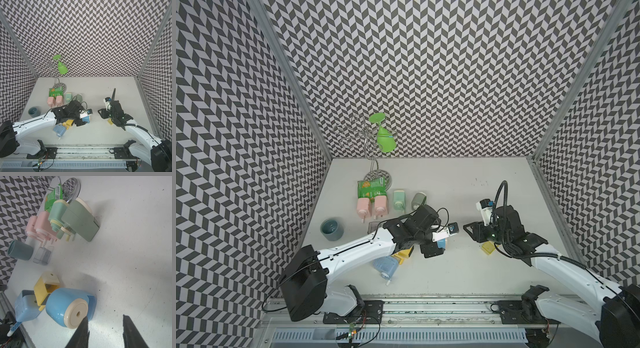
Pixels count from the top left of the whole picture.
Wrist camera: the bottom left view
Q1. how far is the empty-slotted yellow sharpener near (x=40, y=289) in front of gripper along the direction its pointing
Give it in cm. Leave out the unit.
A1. 14

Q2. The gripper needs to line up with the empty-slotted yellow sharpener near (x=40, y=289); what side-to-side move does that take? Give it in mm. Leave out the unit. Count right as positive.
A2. -157

